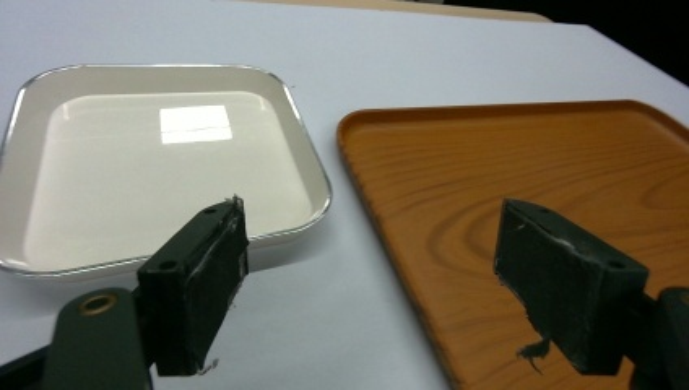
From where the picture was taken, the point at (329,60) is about 33.0 cm away.
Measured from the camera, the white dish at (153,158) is 21.3 cm away.
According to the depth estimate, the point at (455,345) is 16.9 cm from the camera.
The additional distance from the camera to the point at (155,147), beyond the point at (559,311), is 14.4 cm.
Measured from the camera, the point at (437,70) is 36.4 cm away.
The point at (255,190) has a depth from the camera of 20.9 cm.
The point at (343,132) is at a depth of 25.3 cm.
